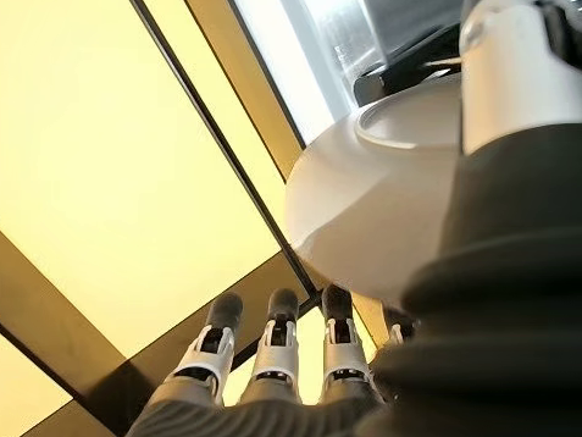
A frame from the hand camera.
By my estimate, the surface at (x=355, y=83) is 22.8 cm from the camera.
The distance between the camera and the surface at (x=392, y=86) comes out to 21.1 cm.
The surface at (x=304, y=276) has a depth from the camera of 37.3 cm.
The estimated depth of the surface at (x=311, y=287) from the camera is 37.5 cm.
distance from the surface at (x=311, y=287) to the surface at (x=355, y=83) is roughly 21.3 cm
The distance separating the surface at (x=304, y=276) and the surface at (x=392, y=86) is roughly 21.5 cm.
